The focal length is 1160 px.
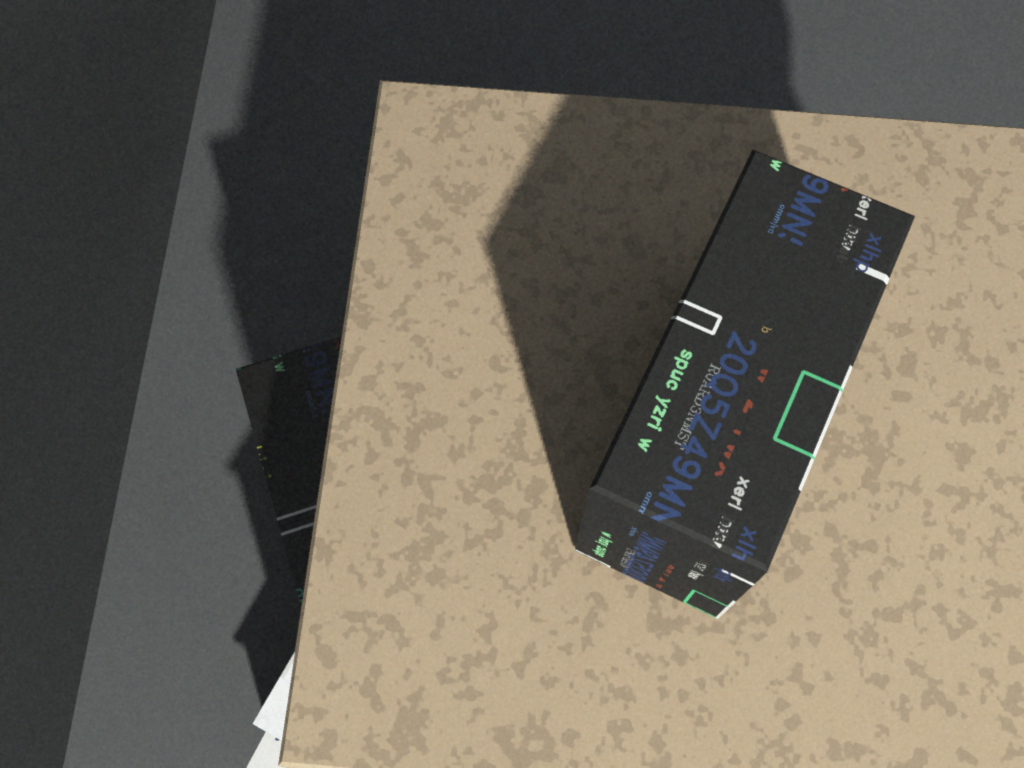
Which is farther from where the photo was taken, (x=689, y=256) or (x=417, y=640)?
(x=689, y=256)

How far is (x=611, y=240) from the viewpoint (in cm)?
24.4

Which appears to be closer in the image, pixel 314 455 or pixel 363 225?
pixel 363 225

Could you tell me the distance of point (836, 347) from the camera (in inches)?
7.30

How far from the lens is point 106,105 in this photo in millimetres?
329

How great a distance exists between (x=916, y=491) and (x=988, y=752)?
49 mm

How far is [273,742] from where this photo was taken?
0.303 metres

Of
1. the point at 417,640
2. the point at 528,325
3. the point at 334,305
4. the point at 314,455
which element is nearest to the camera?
the point at 417,640

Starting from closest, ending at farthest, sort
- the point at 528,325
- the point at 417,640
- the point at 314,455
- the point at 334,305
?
the point at 417,640 → the point at 528,325 → the point at 314,455 → the point at 334,305

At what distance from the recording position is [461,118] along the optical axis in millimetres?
254

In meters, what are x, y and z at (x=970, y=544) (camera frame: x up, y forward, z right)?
(-0.031, 0.221, 0.087)

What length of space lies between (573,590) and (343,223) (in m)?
0.209

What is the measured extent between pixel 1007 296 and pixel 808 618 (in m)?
0.081

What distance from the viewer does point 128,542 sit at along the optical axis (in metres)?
0.355

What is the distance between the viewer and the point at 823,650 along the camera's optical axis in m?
0.215

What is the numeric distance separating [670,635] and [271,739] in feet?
0.444

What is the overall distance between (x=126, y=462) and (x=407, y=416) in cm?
16.8

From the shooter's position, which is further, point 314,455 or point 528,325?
point 314,455

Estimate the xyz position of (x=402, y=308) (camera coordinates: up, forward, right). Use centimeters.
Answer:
(1.5, 23.8, -2.2)

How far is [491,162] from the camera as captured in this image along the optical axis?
250mm

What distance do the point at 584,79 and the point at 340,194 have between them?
0.315 feet

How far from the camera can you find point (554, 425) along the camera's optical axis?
0.230 meters

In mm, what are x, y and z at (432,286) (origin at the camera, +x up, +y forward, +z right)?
(20, 240, -16)
